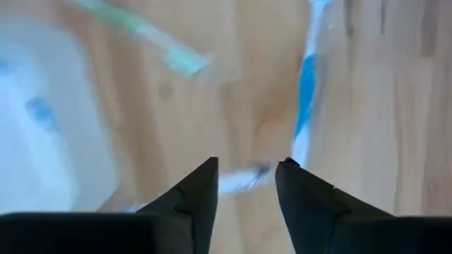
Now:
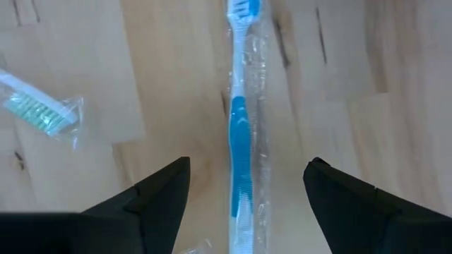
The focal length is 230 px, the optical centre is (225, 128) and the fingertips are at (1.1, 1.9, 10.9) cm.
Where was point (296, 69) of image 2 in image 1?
[357, 37]
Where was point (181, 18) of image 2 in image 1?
out of view
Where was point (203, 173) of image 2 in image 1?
[278, 109]
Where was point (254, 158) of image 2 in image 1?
[315, 102]
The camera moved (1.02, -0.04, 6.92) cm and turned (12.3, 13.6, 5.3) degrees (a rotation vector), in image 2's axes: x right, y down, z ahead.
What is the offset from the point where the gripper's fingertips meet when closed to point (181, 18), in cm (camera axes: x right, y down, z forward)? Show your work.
Match in image 1: out of view, so can't triangulate
Estimated depth ≈ 11.9 cm
Right of the camera = (x − centre x) × depth / focal length = (181 − 225) × 11.9 / 230 = -2.3 cm
Down from the camera = (y − centre y) × depth / focal length = (18 − 128) × 11.9 / 230 = -5.7 cm
From the fingertips = (right, down, depth) − fingertips = (-2.3, -5.7, 11.9) − (1.1, 1.9, 10.9) = (-3.4, -7.6, 1.0) cm
Would closing now pinch that exact spot? no
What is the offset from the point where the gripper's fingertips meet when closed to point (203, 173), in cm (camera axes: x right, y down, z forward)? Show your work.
Match in image 1: (278, 109)
Lens distortion: small
With the camera's turn undone = (278, 109) rotated by (-12.3, -13.6, -5.3) degrees = (223, 156)
Parallax in x = 223 − 203 = 20 px
Pixels from centre = 223 − 225 = -2 px
Depth = (focal length × move right − pixels from centre × move ahead) / parallax = (230 × 1.02 − (-2) × 6.92) / 20 = (234.6 − (-13.84)) / 20 = 248.44 / 20 = 12.4 cm
Right of the camera = (x − centre x) × depth / focal length = (203 − 225) × 12.4 / 230 = -1.2 cm
Down from the camera = (y − centre y) × depth / focal length = (173 − 128) × 12.4 / 230 = 2.4 cm
From the fingertips = (right, down, depth) − fingertips = (-1.2, 2.4, 12.4) − (1.1, 1.9, 10.9) = (-2.3, 0.5, 1.5) cm
Would closing now pinch that exact spot? maybe
